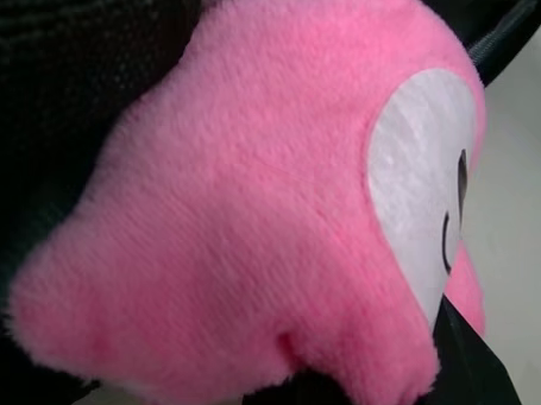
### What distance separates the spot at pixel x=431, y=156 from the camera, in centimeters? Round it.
6

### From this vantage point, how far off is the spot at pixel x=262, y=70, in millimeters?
60

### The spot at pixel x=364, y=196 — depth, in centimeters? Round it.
5

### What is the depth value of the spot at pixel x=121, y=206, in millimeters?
56

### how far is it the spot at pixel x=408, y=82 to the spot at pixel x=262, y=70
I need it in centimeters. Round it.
2

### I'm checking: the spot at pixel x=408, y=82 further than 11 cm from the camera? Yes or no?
no

